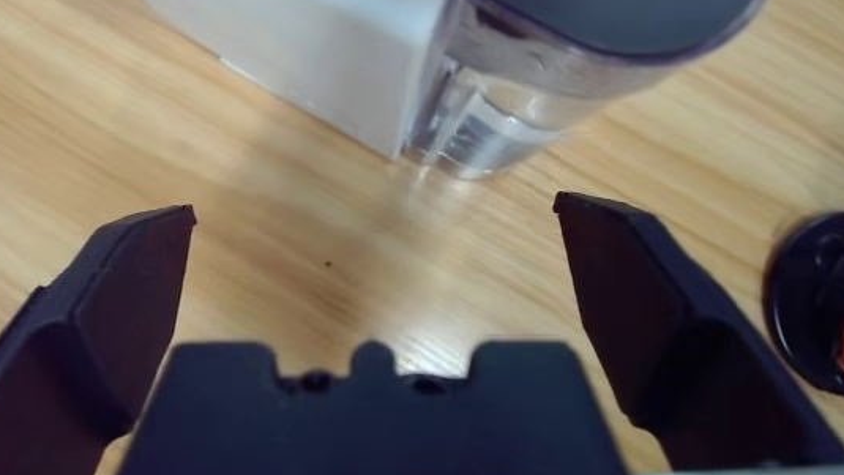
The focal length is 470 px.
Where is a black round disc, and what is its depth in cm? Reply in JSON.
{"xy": [822, 248], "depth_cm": 27.3}
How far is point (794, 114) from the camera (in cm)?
29.1
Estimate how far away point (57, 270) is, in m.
0.273
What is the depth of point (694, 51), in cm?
11.7
